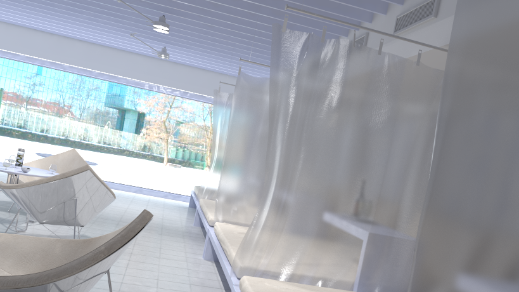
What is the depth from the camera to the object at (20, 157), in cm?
528.8
